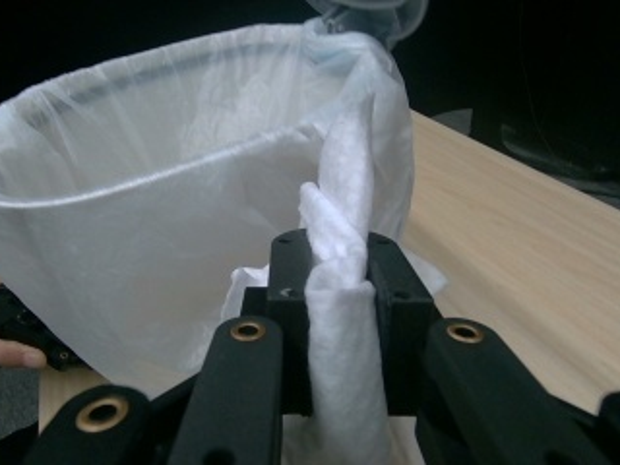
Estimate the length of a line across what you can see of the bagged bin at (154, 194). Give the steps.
Real size ≈ 21.5 cm
Edges: (14, 292), (385, 52)
Size in the image = √((385 − 14)² + (292 − 52)²) = 442 px
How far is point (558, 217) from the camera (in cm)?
44.9
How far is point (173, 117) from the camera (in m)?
0.306
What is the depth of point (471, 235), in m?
0.449
